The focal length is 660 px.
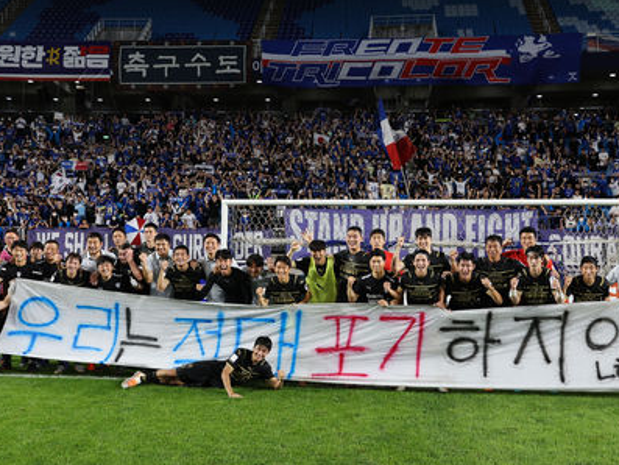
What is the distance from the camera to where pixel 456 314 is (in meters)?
7.78

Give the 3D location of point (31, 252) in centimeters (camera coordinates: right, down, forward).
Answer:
(-432, 30, 1028)

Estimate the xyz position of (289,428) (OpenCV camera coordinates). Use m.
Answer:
(-0.18, 1.76, 5.98)

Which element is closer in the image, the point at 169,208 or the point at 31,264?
the point at 31,264

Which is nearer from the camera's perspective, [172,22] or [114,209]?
[114,209]

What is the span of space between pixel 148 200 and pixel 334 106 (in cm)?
1150

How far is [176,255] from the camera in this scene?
350 inches

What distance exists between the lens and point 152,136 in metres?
28.8

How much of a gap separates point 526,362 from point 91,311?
5470 mm

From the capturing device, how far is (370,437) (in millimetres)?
5723

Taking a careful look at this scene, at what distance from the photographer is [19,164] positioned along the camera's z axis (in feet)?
89.1

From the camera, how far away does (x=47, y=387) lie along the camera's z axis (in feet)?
25.7

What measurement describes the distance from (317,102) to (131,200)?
37.2 ft

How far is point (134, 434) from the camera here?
572 centimetres

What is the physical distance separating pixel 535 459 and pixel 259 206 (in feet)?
27.8

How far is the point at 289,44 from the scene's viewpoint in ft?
85.0

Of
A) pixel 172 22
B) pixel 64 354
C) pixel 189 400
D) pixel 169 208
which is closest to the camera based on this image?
pixel 189 400

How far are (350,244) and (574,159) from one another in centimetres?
1973

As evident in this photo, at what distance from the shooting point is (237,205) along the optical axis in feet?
37.9

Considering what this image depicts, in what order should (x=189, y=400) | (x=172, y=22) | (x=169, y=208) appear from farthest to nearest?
(x=172, y=22) > (x=169, y=208) > (x=189, y=400)

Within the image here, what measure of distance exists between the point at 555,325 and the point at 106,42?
23648mm

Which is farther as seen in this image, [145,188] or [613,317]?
[145,188]

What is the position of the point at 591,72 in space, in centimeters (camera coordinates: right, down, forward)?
(1121, -635, 2610)
